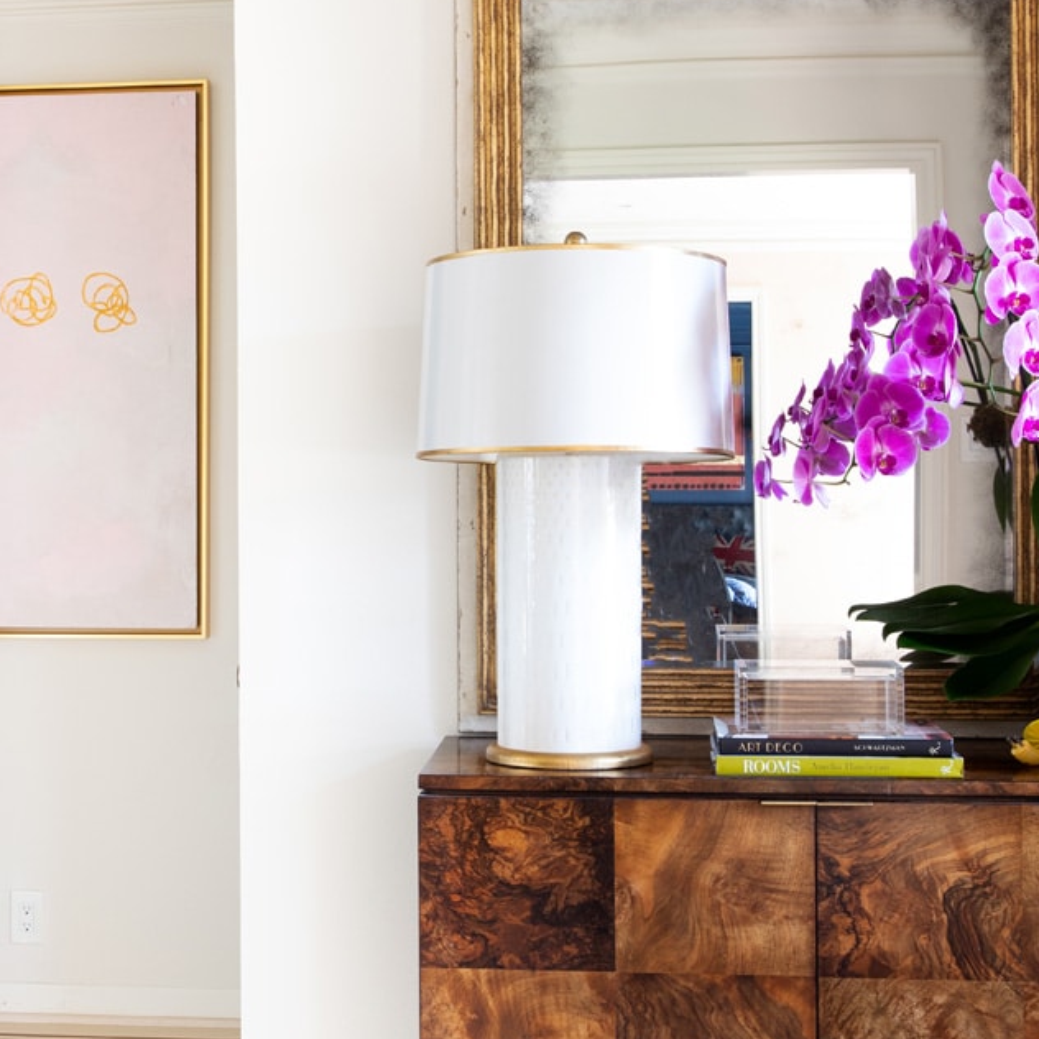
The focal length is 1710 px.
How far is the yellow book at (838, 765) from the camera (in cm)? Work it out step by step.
Opposite edges: (713, 765), (964, 765)
Actual size ≈ 30.8 cm
Apparent size = 964 - 713 = 251 px
Distance from the camera = focal length · actual size / apparent size = 1710 · 30.8 / 251 = 209.8 cm
